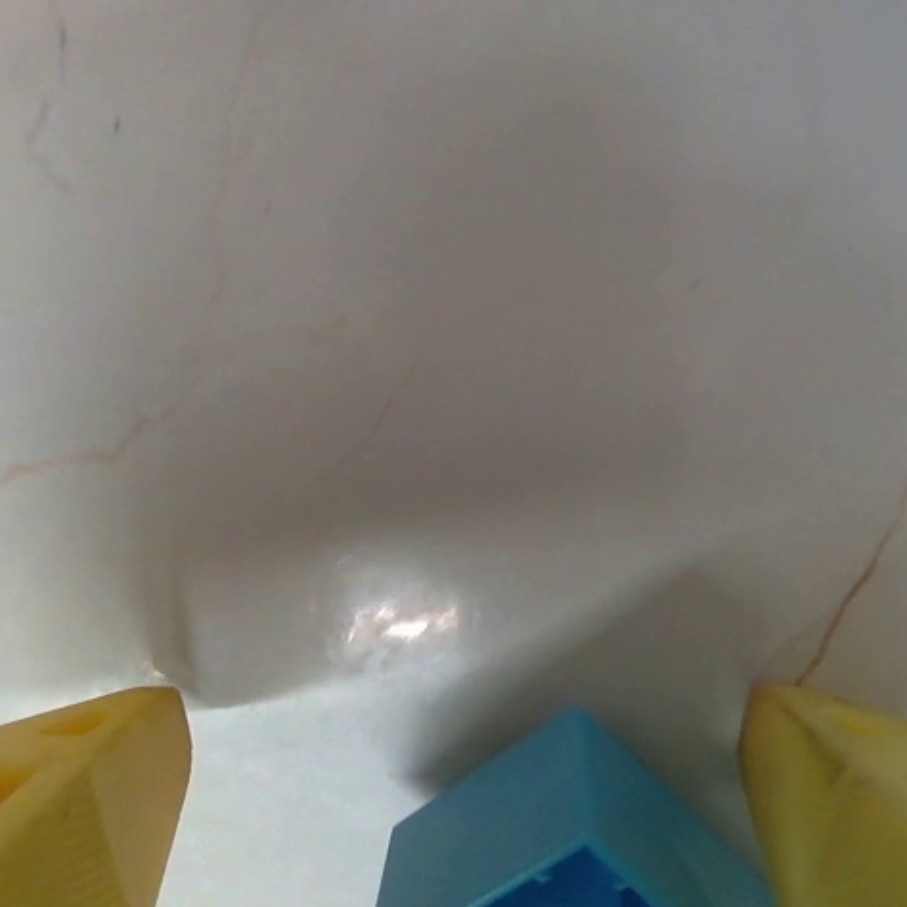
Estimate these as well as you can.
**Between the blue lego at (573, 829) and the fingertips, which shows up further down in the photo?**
The blue lego at (573, 829)

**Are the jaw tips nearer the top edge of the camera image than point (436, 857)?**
Yes

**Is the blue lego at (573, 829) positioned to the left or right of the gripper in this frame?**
Right

